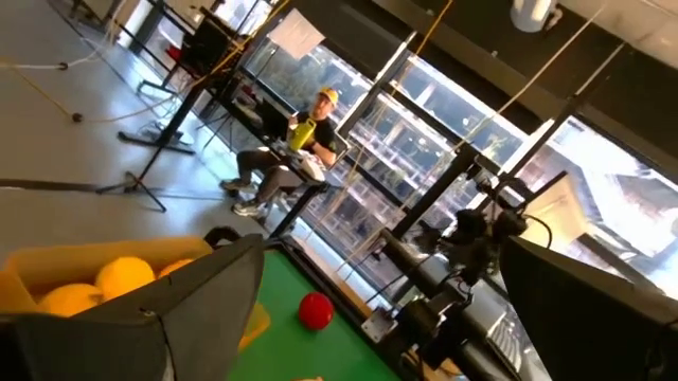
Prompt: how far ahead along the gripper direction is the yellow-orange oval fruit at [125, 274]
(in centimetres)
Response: 24.4

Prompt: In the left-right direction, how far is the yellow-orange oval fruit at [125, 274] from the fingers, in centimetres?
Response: left 26.4

